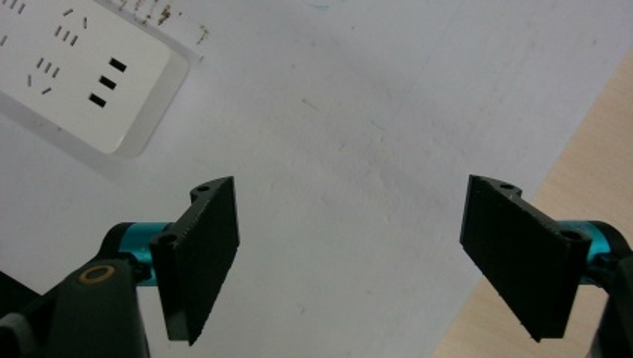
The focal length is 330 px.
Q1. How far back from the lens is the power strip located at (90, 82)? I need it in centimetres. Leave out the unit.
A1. 21.7

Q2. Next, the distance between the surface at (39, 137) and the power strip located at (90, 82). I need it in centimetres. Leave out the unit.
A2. 7.6

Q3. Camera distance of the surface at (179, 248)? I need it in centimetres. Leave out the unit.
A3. 6.7

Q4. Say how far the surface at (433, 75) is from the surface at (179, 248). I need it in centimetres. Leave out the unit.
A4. 22.6

